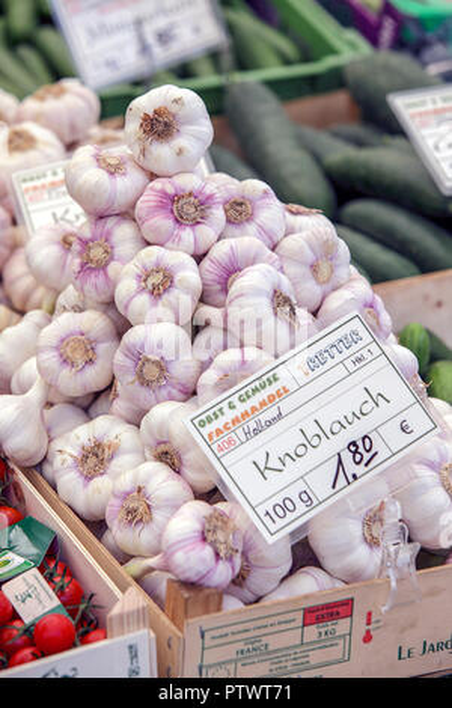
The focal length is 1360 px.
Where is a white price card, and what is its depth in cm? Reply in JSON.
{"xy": [312, 428], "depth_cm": 85.3}
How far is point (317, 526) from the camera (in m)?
0.857
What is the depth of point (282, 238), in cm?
95.3
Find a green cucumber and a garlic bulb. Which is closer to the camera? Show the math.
Green cucumber: pixel (276, 146), depth ≈ 148.0 cm
Garlic bulb: pixel (94, 463), depth ≈ 91.0 cm
Depths: 91.0 < 148.0
Closer: garlic bulb
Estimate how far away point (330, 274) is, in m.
0.940
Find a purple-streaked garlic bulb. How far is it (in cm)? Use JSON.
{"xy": [196, 547], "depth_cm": 80.2}
